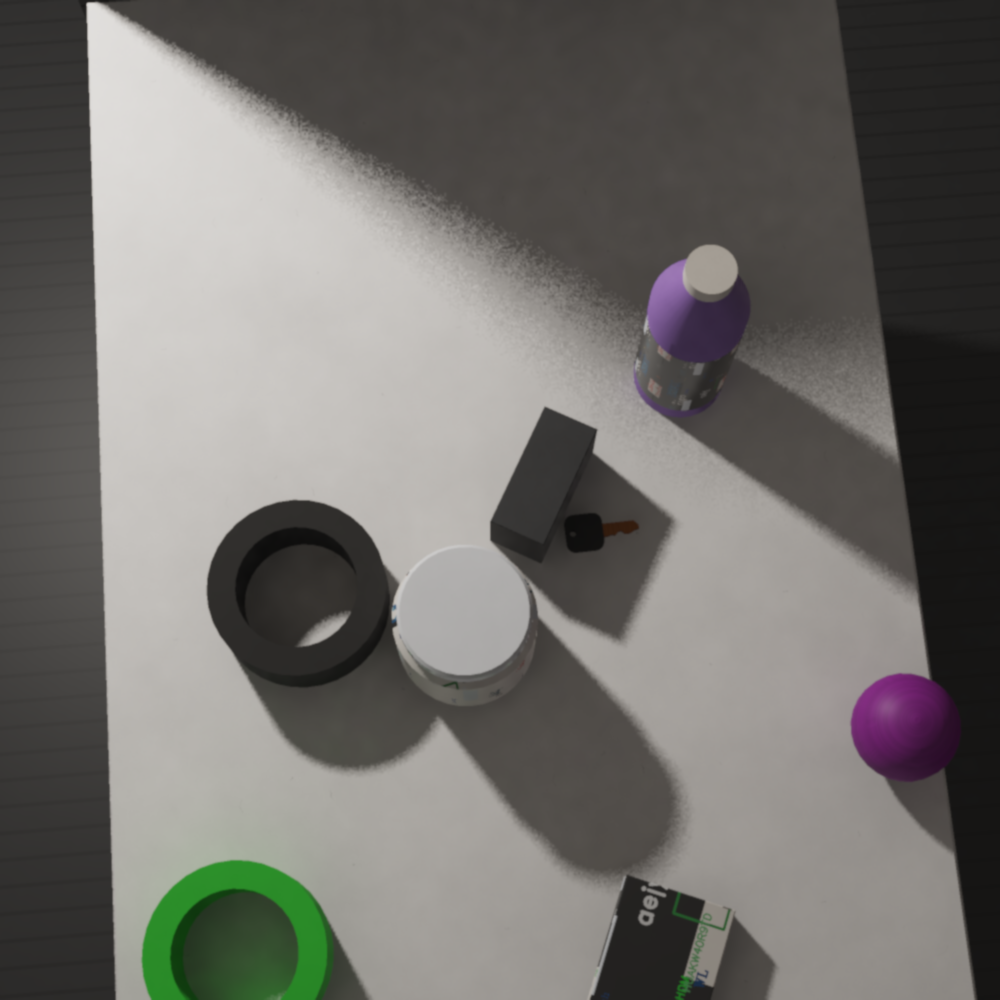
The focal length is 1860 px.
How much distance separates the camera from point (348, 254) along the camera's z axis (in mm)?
1261

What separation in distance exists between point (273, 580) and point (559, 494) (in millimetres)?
196

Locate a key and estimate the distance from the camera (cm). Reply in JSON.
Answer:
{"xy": [592, 531], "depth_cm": 121.0}

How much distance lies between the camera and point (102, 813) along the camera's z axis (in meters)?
1.934

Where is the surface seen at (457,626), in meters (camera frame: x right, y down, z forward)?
(-0.025, 0.075, 1.101)

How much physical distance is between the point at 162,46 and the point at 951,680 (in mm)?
1108

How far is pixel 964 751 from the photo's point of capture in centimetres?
195.5

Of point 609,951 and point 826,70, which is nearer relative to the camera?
point 609,951

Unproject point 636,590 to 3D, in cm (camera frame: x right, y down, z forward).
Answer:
(8.8, 5.9, 120.4)

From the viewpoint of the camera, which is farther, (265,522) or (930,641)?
(930,641)

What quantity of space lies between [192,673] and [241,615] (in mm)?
67

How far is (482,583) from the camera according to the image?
110.7 centimetres

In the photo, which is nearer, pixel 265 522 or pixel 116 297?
pixel 265 522

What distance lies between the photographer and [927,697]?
3.687ft

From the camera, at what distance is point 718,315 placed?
42.67 inches

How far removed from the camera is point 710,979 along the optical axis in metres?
1.118

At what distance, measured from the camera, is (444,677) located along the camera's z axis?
3.609 feet

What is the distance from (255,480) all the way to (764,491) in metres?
0.334
